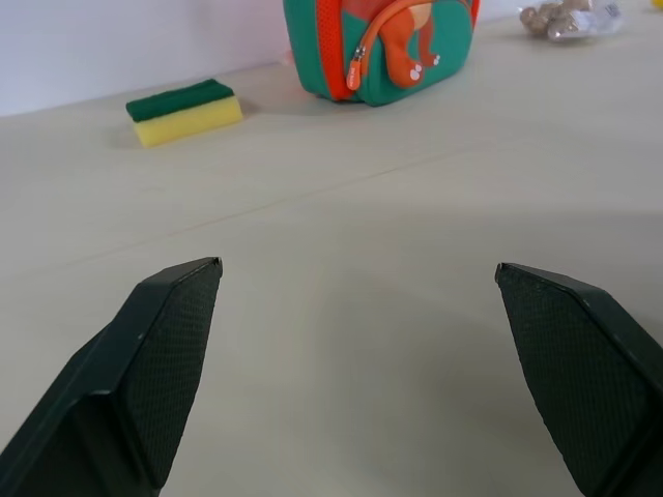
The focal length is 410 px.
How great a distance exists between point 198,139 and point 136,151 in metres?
0.059

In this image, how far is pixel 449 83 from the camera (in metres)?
0.417

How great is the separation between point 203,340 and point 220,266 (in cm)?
2.1

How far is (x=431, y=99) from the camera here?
0.388m

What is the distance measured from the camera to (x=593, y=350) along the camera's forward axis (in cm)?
6.7

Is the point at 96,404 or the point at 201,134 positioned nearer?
the point at 96,404

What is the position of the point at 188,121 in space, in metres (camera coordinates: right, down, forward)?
(-0.131, -0.119, 0.375)

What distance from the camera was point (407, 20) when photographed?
33.1cm

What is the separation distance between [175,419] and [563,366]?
0.070 m

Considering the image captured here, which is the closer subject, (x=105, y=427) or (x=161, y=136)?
(x=105, y=427)

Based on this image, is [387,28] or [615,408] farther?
[387,28]

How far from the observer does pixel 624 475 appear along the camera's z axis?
0.198ft

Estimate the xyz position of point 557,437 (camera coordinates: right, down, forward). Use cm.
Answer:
(4.2, 3.4, 7.4)

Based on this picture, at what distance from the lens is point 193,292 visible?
8.3 cm

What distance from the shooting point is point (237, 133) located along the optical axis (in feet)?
1.270

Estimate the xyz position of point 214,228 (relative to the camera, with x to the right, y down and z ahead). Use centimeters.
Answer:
(-7.2, -1.4, 25.5)

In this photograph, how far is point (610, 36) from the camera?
46.6 cm

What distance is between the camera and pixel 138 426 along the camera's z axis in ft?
0.198

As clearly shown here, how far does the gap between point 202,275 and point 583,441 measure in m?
0.078

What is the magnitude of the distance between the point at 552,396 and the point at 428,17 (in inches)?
13.68

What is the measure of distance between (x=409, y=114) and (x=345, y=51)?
7.8cm
